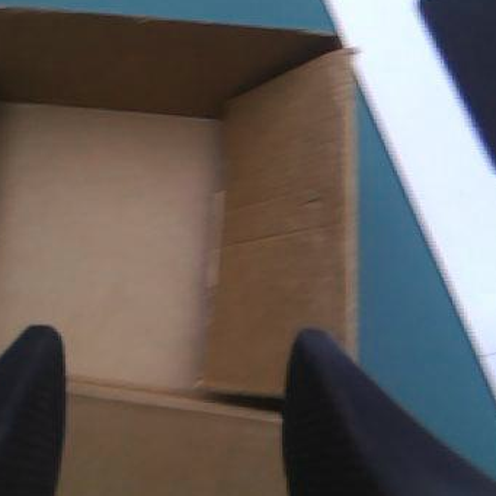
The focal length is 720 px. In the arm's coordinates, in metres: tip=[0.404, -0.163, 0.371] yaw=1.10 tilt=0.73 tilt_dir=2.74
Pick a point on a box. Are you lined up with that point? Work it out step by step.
Box: pixel (98, 237)
Where the gripper would land, going straight down: (199, 440)
Offset right in the image ≈ -0.062 m
Offset up in the image ≈ 0.118 m
Image right, in the arm's axes = (cos(yaw), sin(yaw)) = (cos(1.10), sin(1.10)) = (0.454, 0.891)
Image up, in the arm's axes = (-sin(yaw), cos(yaw)) = (-0.891, 0.454)
Move = offset right × image right + offset up × image up = -0.062 × (0.454, 0.891) + 0.118 × (-0.891, 0.454) = (-0.133, -0.002) m
New position = tip + move = (0.404, -0.163) + (-0.133, -0.002) = (0.271, -0.165) m
Length of the move = √((-0.133)² + (-0.002)²) = 0.133 m
Lined up (within 0.02 m)? 0.133 ≥ 0.02, so no
